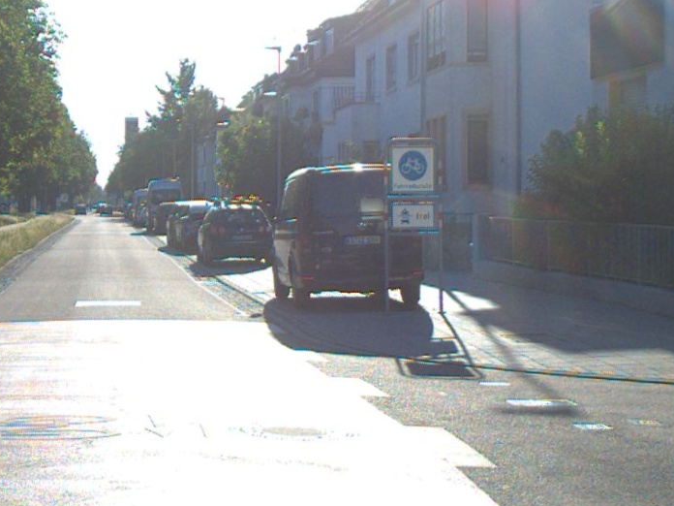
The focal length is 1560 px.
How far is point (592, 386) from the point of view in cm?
1333

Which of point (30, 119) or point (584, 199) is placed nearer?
point (584, 199)

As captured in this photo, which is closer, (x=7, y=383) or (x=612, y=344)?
(x=7, y=383)

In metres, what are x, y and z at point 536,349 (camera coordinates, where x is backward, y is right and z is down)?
(-16.46, 2.01, 0.94)

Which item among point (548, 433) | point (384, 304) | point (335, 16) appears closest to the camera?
point (548, 433)

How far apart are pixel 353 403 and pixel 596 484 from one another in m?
3.13

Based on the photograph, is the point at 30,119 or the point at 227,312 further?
the point at 30,119

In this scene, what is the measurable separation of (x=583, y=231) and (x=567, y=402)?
39.1 feet

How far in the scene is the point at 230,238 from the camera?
127ft

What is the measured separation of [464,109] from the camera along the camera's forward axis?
134ft

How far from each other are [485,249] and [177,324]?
11426mm

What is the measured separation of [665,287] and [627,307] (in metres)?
0.69

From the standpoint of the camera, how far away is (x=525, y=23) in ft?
129

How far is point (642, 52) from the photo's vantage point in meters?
26.4

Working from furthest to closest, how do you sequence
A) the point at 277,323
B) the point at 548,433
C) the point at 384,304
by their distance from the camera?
the point at 384,304
the point at 277,323
the point at 548,433

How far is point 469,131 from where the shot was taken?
44.3 metres

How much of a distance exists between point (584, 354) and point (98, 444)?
25.5ft

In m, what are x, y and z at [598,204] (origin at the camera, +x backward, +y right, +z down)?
(-22.25, 3.59, -0.66)

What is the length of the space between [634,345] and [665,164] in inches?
230

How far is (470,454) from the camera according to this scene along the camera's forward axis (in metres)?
9.33

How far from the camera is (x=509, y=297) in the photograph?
2322 centimetres

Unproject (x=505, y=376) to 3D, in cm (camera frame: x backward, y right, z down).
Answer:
(-1424, 147, 104)

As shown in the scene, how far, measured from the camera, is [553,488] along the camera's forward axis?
27.8ft
